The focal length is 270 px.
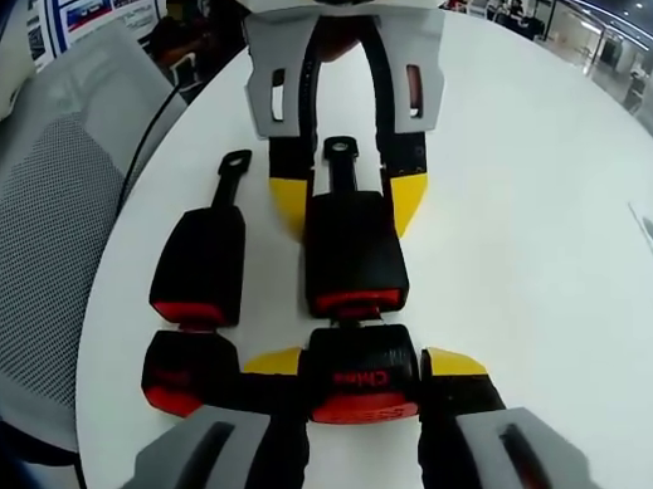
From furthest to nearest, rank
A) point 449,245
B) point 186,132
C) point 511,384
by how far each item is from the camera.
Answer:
1. point 186,132
2. point 449,245
3. point 511,384

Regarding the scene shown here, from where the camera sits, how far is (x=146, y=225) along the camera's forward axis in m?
0.198

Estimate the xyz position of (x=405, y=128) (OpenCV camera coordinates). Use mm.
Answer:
(38, -57, 118)

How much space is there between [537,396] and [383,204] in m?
0.157

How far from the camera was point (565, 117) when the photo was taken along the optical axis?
251 millimetres

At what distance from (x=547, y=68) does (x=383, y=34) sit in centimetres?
67.3

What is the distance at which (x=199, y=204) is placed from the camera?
20.6cm

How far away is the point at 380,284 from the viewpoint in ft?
0.408

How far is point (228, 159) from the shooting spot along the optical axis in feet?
0.707

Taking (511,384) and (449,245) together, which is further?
(449,245)

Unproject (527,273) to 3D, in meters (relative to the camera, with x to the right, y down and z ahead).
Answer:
(0.144, 0.022, 0.153)

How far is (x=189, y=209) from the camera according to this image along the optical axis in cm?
20.4

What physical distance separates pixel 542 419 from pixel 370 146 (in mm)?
254

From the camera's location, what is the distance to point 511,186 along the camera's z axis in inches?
7.57

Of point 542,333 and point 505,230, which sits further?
point 505,230

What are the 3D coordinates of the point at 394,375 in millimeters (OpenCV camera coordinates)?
(28, 57, 103)

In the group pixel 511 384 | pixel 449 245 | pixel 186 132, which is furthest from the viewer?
pixel 186 132

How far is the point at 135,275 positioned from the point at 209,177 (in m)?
0.109

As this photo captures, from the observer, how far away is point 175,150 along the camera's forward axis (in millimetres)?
256

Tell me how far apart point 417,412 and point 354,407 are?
3.1cm

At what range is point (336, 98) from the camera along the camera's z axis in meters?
0.285

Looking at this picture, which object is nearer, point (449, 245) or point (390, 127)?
point (390, 127)

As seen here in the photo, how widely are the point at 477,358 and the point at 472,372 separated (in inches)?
2.35
